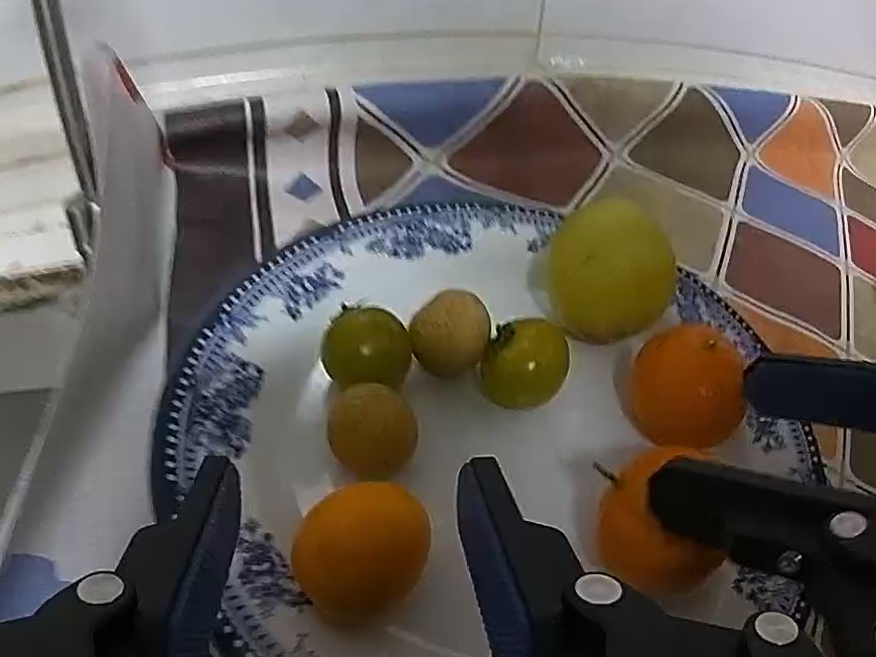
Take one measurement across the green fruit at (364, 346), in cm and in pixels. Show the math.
Physical size ~ 2.8 cm
Endpoints: (321, 346), (410, 348)
Size in pixels = sqrt((410 - 321)**2 + (348 - 346)**2) = 89 px
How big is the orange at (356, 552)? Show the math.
Physical size ~ 3.5 cm
Endpoints: (302, 589), (424, 507)
Size in pixels = sqrt((424 - 302)**2 + (589 - 507)**2) = 147 px
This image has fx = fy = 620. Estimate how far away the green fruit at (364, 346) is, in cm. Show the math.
Depth = focal length * physical size / size in pixels = 620 * 2.8 / 89 = 19.5 cm
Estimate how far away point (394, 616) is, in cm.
14.5
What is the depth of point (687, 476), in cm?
11.4
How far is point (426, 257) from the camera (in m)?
0.242
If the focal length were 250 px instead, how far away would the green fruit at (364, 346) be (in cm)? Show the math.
Depth = focal length * physical size / size in pixels = 250 * 2.8 / 89 = 7.9 cm
